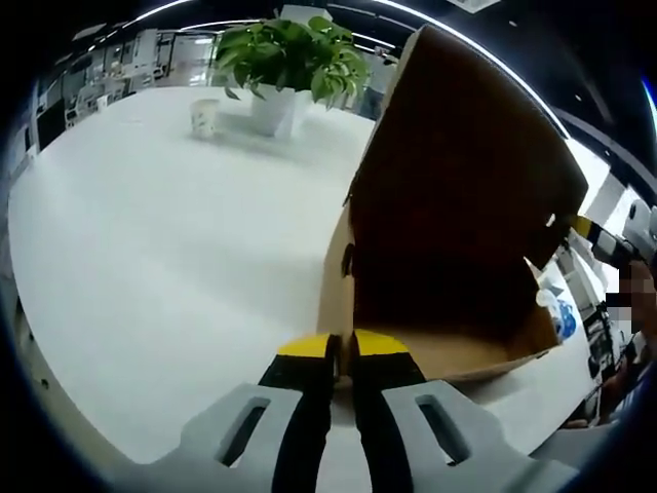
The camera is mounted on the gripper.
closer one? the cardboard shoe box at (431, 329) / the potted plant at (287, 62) The cardboard shoe box is the nearer one.
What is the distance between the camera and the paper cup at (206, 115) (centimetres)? Maybe 35.4 cm.
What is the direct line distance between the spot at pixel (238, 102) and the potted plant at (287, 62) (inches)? Roughly 18.7 in.
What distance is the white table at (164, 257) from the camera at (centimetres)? It's about 18.5 cm away.
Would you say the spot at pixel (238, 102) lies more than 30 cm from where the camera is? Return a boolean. True
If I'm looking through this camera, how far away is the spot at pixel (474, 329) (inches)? I'd estimate 8.6 in.
